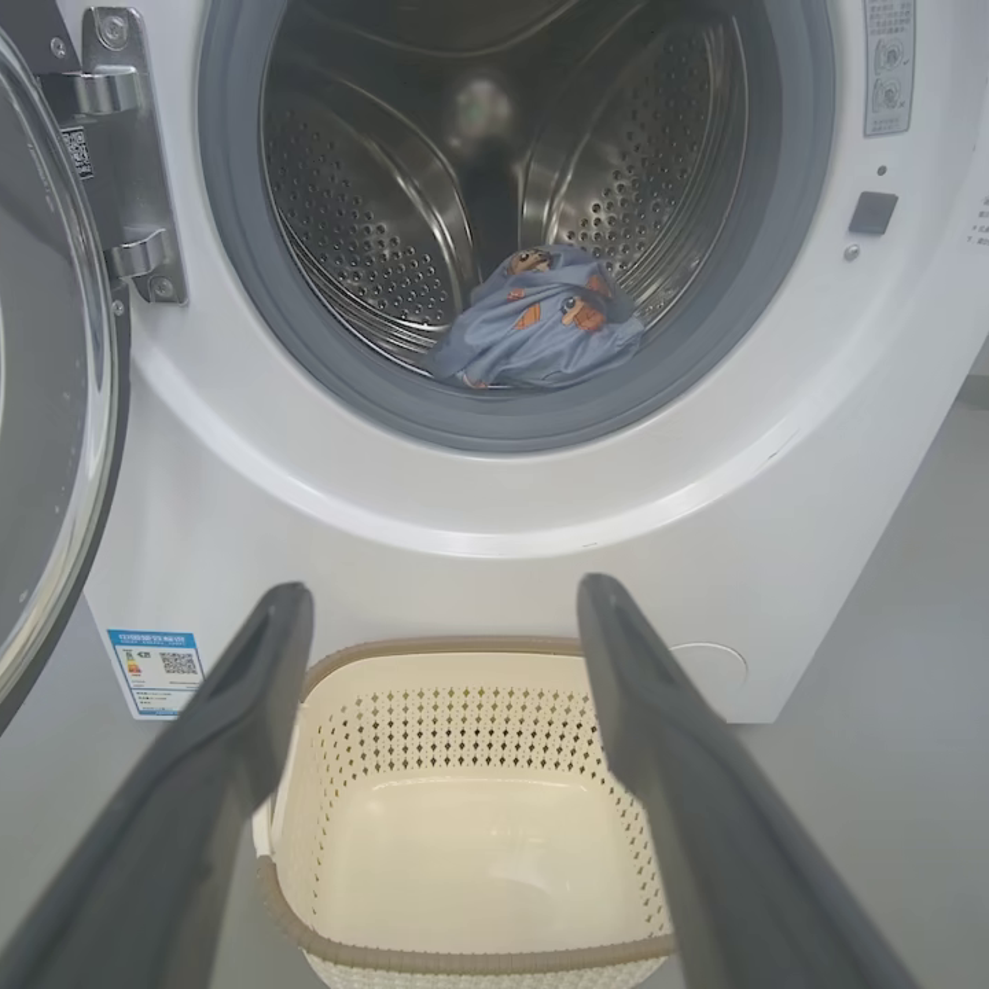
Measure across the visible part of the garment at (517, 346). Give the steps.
Real size ≈ 12.1 cm
Opposite edges: (466, 385), (607, 278)
Size in pixels = √((607 − 466)² + (385 − 278)²) = 177 px
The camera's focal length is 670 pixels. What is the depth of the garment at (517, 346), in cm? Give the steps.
Distance = focal length × real size / size in pixels = 670 × 12.1 / 177 = 45.8 cm
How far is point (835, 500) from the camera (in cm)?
45.0
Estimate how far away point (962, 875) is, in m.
0.502
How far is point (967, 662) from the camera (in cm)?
69.3
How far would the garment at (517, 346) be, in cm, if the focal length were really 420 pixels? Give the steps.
Distance = focal length × real size / size in pixels = 420 × 12.1 / 177 = 28.7 cm
